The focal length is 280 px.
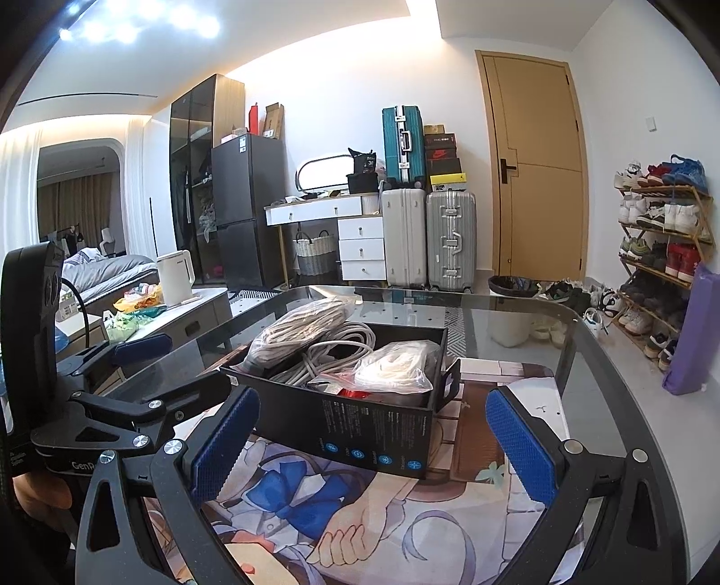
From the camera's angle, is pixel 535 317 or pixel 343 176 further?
pixel 343 176

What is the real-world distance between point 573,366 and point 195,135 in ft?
10.964

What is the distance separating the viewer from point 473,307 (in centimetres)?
53.4

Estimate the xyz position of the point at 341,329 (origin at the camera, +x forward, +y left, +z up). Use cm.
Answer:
(25.4, 2.9, -1.6)

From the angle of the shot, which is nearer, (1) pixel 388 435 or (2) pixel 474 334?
(1) pixel 388 435

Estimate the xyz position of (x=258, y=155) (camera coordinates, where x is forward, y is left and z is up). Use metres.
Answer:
(1.991, 1.013, 1.376)

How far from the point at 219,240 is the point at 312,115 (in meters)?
1.489

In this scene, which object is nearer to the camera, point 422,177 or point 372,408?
point 372,408

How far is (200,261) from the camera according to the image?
2.535 m

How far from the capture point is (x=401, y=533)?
5.42 inches

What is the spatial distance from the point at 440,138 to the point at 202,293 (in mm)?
1877

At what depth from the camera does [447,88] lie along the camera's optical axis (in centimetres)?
174.1

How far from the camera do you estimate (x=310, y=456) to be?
0.206 metres

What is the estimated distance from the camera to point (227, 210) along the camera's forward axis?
2.151 metres

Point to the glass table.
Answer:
[581,342]

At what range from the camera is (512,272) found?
2.233 meters

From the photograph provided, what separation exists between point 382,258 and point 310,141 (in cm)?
139.7

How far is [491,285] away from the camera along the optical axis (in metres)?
1.181
